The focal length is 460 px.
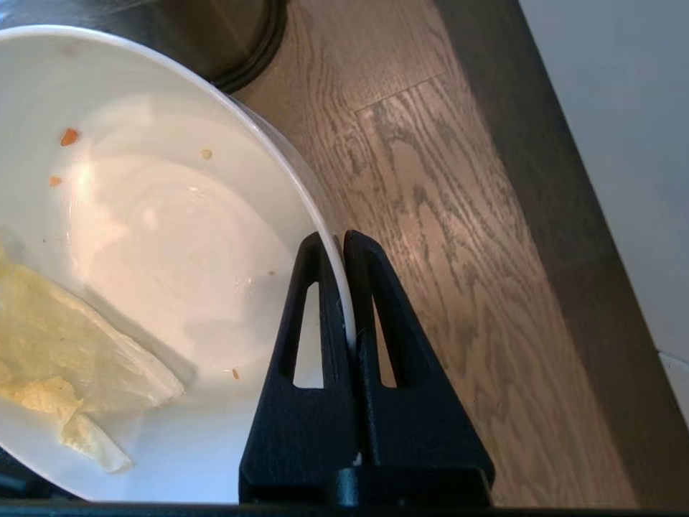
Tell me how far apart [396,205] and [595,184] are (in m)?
0.23

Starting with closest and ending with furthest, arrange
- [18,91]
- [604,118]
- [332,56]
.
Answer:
1. [18,91]
2. [604,118]
3. [332,56]

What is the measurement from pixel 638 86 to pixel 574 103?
0.10m

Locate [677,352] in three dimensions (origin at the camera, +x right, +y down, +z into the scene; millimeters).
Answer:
(349, 100, 521)

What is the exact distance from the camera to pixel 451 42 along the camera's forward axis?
0.63 m

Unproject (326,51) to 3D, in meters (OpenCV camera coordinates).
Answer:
(-0.026, -0.280, 0.629)

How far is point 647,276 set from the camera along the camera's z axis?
51.4 cm

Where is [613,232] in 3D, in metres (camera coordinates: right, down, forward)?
(0.293, -0.029, 0.537)

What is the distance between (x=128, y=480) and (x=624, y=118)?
0.48 m

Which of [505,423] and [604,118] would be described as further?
[505,423]

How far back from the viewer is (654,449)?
688 mm

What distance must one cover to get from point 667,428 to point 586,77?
1.678 feet

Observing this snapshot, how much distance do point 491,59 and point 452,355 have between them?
0.40m

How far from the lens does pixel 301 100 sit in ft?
2.07

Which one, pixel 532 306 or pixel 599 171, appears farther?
pixel 532 306

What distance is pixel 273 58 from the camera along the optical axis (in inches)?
24.69

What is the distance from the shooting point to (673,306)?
1.619ft

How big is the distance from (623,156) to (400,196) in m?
0.26

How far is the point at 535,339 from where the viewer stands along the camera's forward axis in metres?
0.66

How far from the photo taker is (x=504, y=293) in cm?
65.5

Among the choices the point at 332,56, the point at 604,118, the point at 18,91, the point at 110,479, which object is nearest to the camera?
the point at 18,91

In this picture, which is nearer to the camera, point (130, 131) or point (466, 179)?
point (130, 131)

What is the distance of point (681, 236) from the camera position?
0.44m
